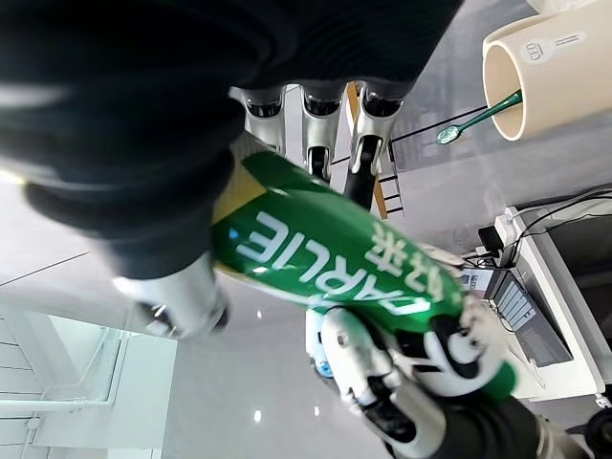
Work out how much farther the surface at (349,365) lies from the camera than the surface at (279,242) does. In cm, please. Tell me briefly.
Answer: The surface at (349,365) is farther by 4.6 centimeters.
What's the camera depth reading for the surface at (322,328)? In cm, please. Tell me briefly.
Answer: Approximately 16.4 centimeters.
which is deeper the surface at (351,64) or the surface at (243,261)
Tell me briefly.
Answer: The surface at (243,261) is the more distant one.
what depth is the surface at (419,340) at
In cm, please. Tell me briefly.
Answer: About 15.5 centimeters.
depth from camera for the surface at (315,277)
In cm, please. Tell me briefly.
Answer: About 12.6 centimeters from the camera.
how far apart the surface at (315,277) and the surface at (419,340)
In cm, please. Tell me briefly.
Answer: Just about 7.2 centimeters.
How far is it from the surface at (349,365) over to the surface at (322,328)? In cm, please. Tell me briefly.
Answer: It comes to 2.4 centimeters.
